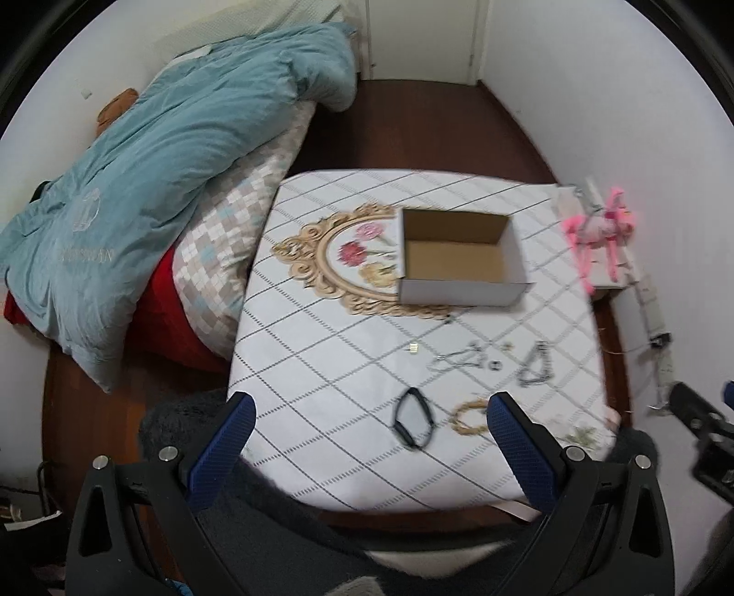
true distance the spot at pixel (581, 267) to the spot at pixel (426, 221): 63.7 cm
nearer of the spot at pixel (293, 382) and the spot at pixel (512, 422): The spot at pixel (512, 422)
distance camera to the spot at pixel (494, 141): 126.2 cm
the spot at pixel (503, 227) depth (from camera): 38.9 cm
distance the spot at pixel (293, 382) to the spot at pixel (503, 227): 38.2 cm
